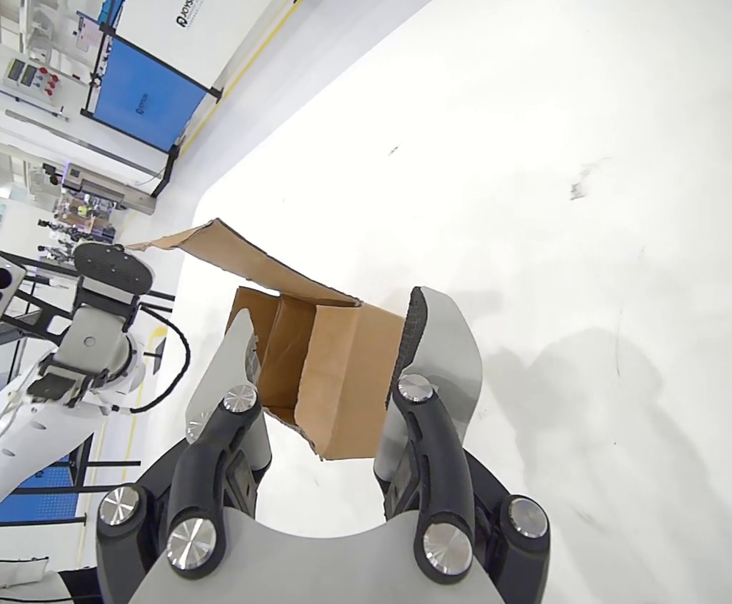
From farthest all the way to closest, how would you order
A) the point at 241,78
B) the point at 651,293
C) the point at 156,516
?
the point at 241,78 → the point at 651,293 → the point at 156,516

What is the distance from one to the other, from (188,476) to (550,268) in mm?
191

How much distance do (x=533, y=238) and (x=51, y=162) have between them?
4.939 m

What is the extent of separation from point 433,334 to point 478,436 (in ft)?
0.401

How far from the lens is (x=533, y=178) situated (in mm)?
211

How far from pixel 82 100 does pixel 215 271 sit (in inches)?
165.34

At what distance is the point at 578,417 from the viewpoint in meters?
0.166

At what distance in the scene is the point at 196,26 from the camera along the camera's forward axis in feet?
8.305

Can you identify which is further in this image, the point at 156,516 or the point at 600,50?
the point at 600,50

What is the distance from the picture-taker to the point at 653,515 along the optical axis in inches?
5.43

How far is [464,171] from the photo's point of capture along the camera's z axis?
248 mm

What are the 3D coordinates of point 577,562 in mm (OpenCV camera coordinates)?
(92, 114, 150)

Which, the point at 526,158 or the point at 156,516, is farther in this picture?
the point at 526,158

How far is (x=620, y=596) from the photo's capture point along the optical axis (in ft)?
0.449

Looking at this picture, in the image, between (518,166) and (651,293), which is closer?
(651,293)

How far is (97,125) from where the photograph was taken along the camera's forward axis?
10.694 feet

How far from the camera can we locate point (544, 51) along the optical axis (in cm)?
22.4

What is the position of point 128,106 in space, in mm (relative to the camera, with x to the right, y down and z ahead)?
(-2323, -1902, 3117)

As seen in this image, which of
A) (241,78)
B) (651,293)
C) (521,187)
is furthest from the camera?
(241,78)

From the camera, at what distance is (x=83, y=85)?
3152 millimetres

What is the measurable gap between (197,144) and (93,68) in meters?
1.026

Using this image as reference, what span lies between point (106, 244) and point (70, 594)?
2.830 ft

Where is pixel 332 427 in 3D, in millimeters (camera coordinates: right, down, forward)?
(-19, 60, 162)
